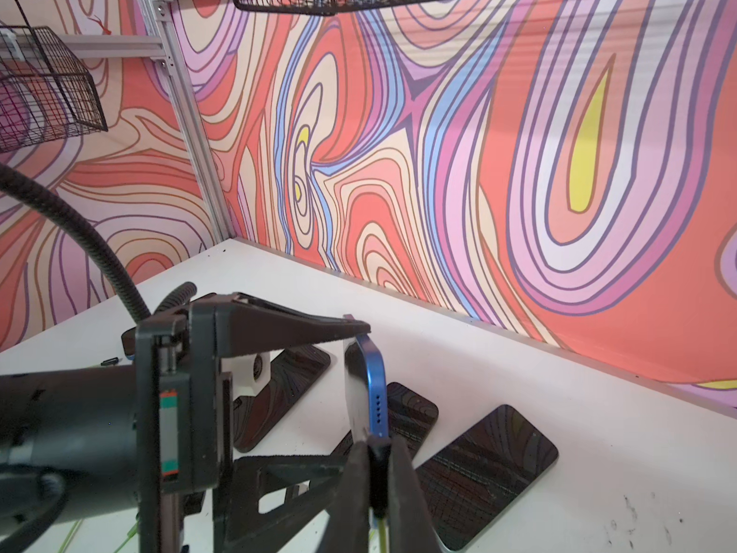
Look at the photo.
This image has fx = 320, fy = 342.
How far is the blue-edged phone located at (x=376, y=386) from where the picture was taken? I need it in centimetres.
The blue-edged phone located at (x=376, y=386) lies at roughly 13.1 centimetres from the camera.

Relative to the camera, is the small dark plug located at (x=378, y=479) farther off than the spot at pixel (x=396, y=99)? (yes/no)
No.

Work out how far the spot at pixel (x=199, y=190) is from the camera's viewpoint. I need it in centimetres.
Measured from the camera, the spot at pixel (x=199, y=190) is 77.9 centimetres away.

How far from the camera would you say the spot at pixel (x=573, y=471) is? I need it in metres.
In camera coordinates, the spot at pixel (x=573, y=471) has a depth of 0.306 metres.

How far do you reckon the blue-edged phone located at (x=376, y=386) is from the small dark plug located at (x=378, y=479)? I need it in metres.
Measured in 3D, the distance from the blue-edged phone located at (x=376, y=386) to the small dark plug located at (x=378, y=479) is 0.054 metres.

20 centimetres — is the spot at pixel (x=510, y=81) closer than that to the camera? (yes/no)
No.

